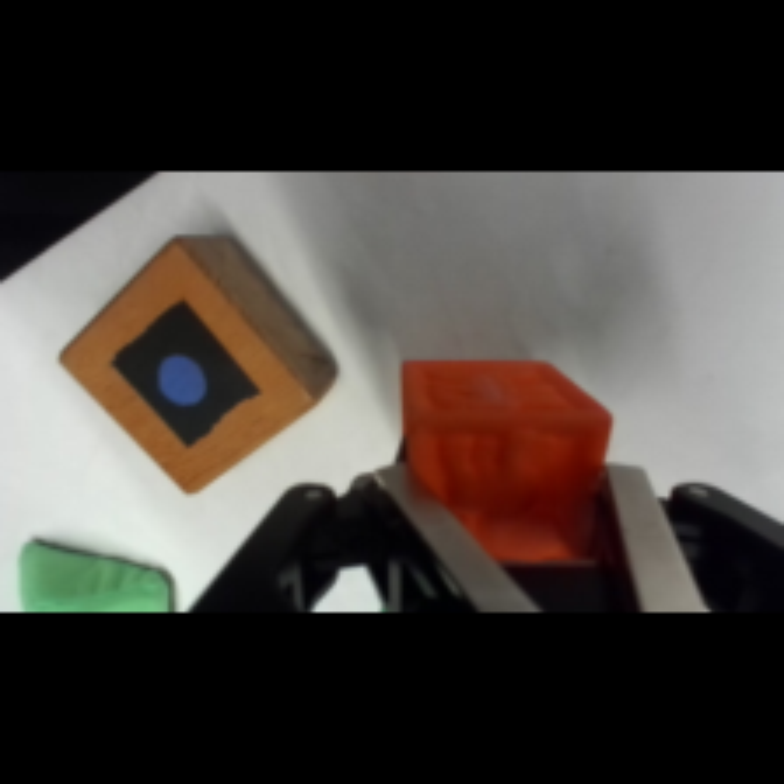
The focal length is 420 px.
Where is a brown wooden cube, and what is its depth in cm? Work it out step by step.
Position in the image: (201, 358)
Edge pixels: (130, 283), (273, 433)
Apparent size = sqrt((273 - 130)^2 + (433 - 283)^2) = 207 px
Real size ≈ 8.3 cm
Depth = focal length * real size / apparent size = 420 * 8.3 / 207 = 16.8 cm
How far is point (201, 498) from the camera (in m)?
0.246
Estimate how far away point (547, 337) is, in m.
0.192
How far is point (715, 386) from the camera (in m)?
0.189
